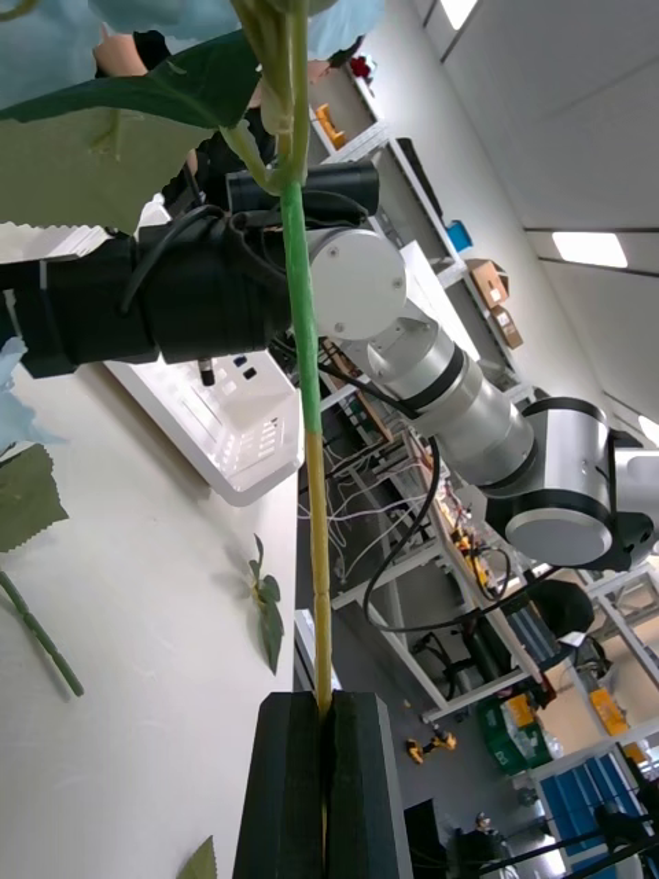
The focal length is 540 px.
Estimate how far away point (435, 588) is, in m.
4.873
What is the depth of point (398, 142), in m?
5.173
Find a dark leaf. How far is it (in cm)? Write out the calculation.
Pixel: (271, 626)
Edges: (270, 600), (274, 673)
Size in the image = sqrt((274 - 270)**2 + (673 - 600)**2) = 73 px
Actual size ~ 8.7 cm
Depth = focal length * actual size / size in the image = 540 * 8.7 / 73 = 64.4 cm
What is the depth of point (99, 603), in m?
0.410
